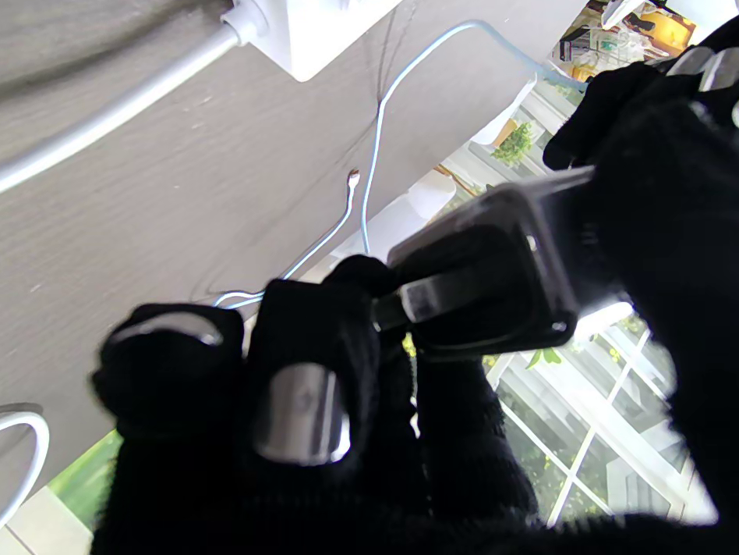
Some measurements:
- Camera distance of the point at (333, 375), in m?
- Around 0.060 metres.
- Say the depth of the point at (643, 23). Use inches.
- Looks like 93.9 inches.
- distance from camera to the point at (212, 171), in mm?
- It's roughly 223 millimetres from the lens.
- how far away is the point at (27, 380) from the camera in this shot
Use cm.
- The point at (27, 380) sits about 22.1 centimetres away.
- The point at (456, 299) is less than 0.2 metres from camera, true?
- yep
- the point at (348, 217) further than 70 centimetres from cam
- nope
